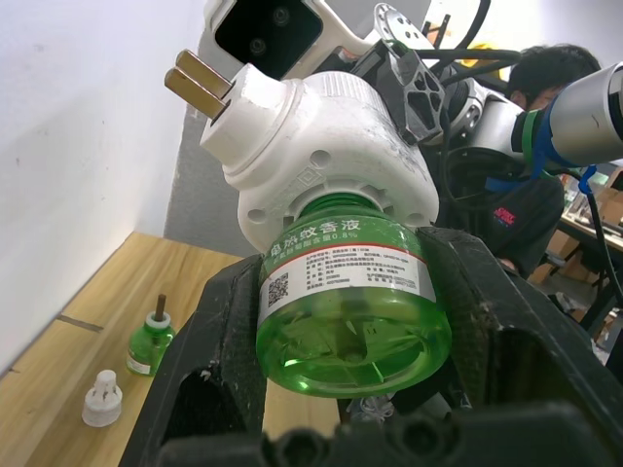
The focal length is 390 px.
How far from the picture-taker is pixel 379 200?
0.108 meters

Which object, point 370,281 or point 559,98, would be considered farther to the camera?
point 559,98

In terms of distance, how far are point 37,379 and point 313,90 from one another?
1.071 feet

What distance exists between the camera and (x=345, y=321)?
72 millimetres

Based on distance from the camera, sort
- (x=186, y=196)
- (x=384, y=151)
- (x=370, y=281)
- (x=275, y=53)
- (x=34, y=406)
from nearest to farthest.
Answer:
(x=370, y=281) < (x=384, y=151) < (x=275, y=53) < (x=34, y=406) < (x=186, y=196)

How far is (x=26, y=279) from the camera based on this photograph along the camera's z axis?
1.002ft

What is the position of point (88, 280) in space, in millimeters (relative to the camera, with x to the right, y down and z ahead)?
(-258, 53, 429)

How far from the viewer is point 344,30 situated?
0.173 m

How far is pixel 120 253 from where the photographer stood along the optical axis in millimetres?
487

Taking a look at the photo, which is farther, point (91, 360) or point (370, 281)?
point (91, 360)

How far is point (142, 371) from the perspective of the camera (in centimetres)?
32.8

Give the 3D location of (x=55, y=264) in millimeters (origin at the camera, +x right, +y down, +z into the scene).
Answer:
(-240, 28, 347)

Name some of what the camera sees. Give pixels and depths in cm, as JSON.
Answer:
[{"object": "bare wick", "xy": [161, 307], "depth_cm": 33.2}, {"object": "white cap", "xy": [102, 399], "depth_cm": 27.3}, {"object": "green liquid bottle", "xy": [350, 292], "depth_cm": 7.1}]

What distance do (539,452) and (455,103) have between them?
0.979ft

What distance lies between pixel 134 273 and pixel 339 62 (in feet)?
1.251

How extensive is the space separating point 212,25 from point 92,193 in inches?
11.19

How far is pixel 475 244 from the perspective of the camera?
8.2 centimetres

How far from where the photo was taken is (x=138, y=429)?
64mm
